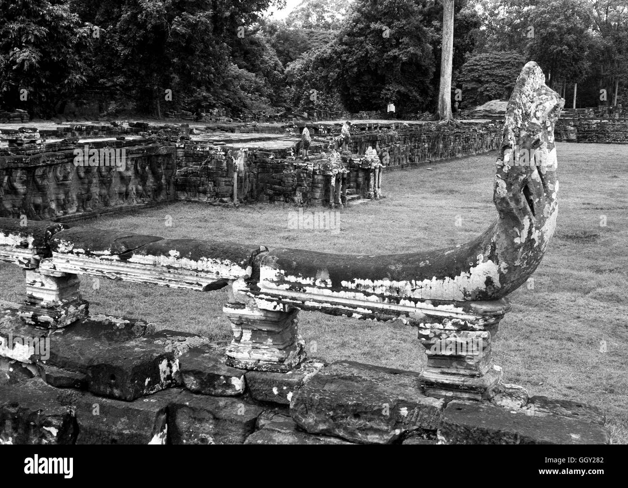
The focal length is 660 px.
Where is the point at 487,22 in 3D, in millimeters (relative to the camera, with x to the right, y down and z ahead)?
(13483, -17263, 51188)

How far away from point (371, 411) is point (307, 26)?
56185 millimetres

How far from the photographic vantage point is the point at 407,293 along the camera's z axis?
114 inches

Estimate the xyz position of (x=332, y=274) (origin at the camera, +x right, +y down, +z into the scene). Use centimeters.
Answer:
(8, 14, 303)

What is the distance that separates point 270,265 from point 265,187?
11.8 metres

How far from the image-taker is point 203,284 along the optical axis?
10.8 feet

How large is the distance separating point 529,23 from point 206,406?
46.0m

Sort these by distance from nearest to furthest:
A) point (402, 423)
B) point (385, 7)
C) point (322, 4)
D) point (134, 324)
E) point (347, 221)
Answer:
point (402, 423) → point (134, 324) → point (347, 221) → point (385, 7) → point (322, 4)

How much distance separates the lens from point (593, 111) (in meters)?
41.1

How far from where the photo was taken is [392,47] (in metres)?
34.9

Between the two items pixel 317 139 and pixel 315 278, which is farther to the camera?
pixel 317 139

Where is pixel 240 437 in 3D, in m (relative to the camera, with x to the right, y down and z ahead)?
(-0.34, 0.90, 3.04)

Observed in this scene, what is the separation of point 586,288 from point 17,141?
971 cm

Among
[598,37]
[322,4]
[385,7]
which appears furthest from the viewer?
[322,4]

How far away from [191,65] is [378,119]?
570 inches

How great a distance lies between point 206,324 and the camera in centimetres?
653

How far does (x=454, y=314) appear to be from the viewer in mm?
2830

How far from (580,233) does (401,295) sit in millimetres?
9147

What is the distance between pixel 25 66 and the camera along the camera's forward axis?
19.5 m

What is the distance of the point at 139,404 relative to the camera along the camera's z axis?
10.3 feet

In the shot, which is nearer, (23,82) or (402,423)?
(402,423)

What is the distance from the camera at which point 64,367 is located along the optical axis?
338cm

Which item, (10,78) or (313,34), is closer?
(10,78)
